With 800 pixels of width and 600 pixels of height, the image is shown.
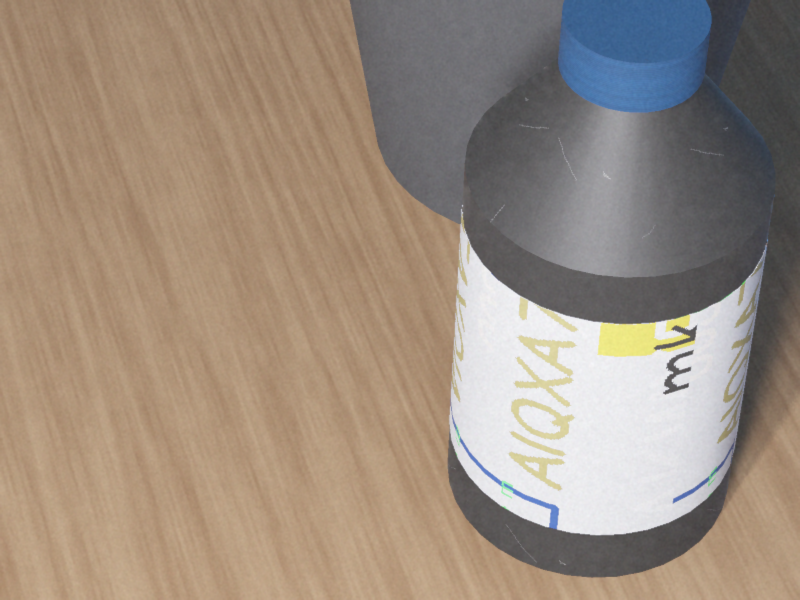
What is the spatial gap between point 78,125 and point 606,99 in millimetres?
218

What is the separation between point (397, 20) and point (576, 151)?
0.373ft

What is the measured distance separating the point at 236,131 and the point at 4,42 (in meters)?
0.07

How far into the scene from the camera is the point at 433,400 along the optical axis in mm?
706

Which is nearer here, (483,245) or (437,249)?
(483,245)

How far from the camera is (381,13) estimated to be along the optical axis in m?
0.71

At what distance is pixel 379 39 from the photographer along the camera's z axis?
71.6cm

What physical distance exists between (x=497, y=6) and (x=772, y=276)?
0.11 m

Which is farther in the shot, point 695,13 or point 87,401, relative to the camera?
point 87,401

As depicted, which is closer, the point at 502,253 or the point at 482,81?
the point at 502,253

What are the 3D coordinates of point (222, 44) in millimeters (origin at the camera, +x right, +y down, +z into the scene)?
(-48, -69, 796)

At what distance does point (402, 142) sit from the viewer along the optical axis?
0.74 metres

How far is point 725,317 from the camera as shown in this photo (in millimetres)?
622

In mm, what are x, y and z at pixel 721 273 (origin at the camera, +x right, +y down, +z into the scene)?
(66, -5, 610)

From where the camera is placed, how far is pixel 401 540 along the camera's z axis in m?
0.68

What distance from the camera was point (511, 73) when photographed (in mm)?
694

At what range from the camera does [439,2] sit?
68.4cm

